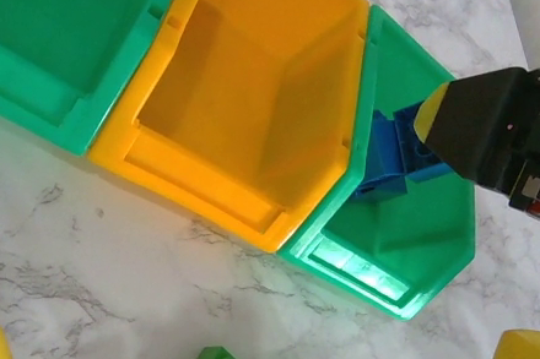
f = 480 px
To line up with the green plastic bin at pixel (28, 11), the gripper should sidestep left.
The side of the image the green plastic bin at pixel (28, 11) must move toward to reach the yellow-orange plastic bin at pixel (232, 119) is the right.
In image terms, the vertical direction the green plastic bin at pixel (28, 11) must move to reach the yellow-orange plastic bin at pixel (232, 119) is down.
